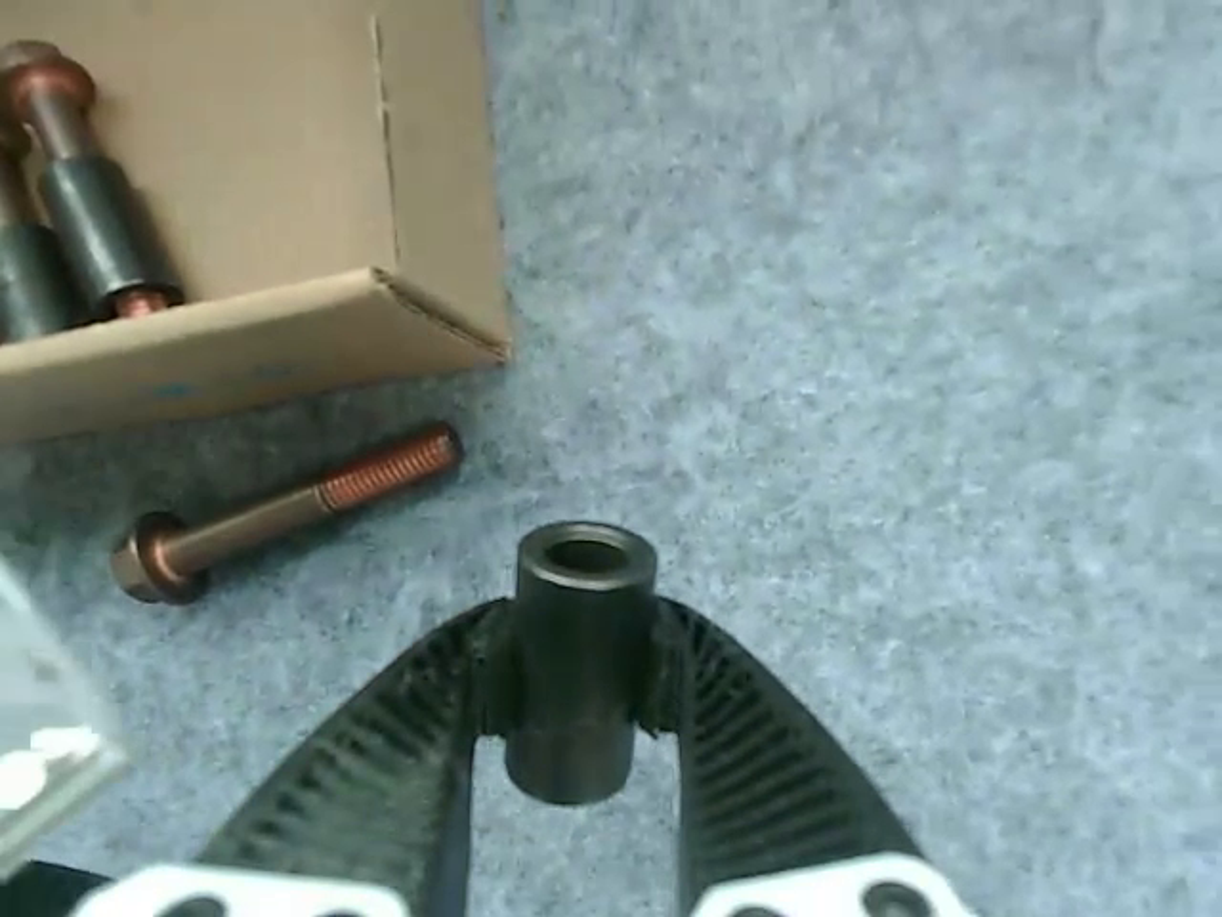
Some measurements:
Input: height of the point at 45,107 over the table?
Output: 1.7 centimeters
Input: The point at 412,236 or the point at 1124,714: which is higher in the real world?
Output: The point at 412,236
